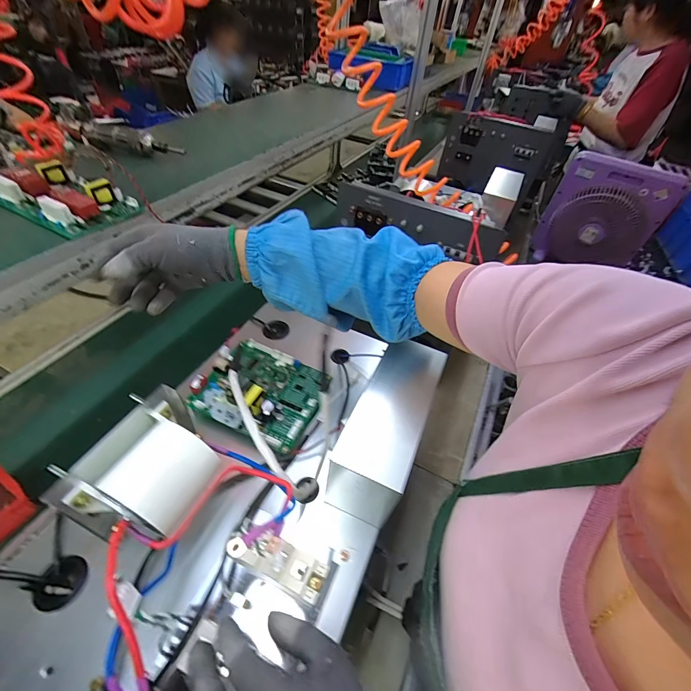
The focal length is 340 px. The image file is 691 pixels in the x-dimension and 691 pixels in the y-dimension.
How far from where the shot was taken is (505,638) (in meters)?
0.199

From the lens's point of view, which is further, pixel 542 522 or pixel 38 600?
pixel 38 600

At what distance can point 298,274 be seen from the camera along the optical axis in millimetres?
361

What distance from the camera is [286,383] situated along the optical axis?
467 mm

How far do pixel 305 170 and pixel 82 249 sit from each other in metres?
1.249

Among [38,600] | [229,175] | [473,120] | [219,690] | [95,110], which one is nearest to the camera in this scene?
[219,690]

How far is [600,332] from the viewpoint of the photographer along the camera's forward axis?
206mm

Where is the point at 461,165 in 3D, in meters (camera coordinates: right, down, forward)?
(0.379, -0.585, 1.116)

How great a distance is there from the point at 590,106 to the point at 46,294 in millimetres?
1957

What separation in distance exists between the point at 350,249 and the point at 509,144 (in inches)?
38.47

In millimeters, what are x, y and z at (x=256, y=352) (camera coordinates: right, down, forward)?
(-128, 11, 497)

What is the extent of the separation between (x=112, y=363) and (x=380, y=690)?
0.866m

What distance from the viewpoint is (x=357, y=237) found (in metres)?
0.369

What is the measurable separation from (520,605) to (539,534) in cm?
4.1

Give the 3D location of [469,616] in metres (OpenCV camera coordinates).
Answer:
(0.082, 0.179, 0.227)

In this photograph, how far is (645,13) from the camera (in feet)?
4.214

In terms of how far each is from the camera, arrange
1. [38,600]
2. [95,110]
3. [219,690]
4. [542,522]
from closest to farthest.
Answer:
[542,522], [219,690], [38,600], [95,110]

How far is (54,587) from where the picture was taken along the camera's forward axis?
31.7 cm

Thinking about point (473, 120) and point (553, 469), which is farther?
point (473, 120)

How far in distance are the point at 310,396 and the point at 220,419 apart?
0.374ft

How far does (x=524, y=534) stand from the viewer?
0.705ft

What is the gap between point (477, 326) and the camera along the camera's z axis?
0.285 metres

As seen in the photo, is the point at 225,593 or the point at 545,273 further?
the point at 225,593
